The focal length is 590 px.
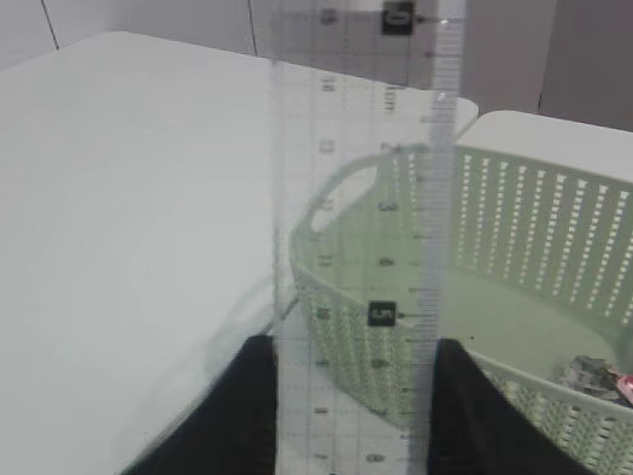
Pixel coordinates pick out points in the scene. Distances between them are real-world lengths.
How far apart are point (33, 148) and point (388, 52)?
59.8cm

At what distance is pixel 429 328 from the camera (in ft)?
0.36

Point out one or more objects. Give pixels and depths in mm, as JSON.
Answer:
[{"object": "basket", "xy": [558, 270], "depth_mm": 365}, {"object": "ruler", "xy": [359, 138], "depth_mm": 102}]

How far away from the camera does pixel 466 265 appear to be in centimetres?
40.2

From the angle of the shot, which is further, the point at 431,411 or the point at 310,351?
the point at 310,351

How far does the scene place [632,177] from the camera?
488 millimetres

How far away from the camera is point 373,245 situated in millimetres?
106

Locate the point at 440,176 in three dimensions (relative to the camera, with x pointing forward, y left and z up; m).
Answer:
(0.103, -0.022, 0.011)

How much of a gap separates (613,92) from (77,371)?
1401mm

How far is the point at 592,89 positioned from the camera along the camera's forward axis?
143.9 centimetres

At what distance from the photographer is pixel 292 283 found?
11.0cm

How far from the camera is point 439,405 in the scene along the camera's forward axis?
3.55 inches

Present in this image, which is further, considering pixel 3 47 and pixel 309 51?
pixel 3 47

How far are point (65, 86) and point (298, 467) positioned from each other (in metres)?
0.74

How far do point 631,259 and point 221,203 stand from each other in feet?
1.04

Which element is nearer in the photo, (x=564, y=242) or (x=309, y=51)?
(x=309, y=51)

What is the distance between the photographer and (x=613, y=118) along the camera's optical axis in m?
1.42

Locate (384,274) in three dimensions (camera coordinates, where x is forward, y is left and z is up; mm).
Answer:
(107, -12, -7)
